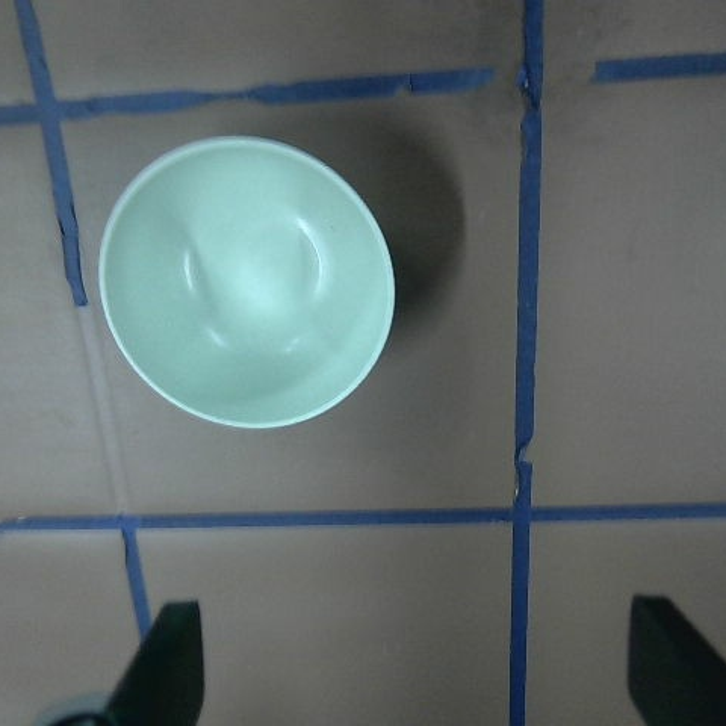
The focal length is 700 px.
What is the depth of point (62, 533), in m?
0.435
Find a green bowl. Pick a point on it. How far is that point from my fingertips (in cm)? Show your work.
Where the fingertips would meet: at (413, 621), depth: about 16.0 cm
Green bowl: at (247, 273), depth: about 36.7 cm
Ahead = object depth - fingertip depth = 36.7 - 16.0 = 20.7 cm
Right of the fingertips: about -7.3 cm
Down from the fingertips: about -10.5 cm
Straight-line distance = sqrt(ahead^2 + right^2 + down^2) = sqrt(20.7^2 + (-7.3)^2 + (-10.5)^2) = 24.3 cm
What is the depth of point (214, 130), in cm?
34.8
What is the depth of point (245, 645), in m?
0.456
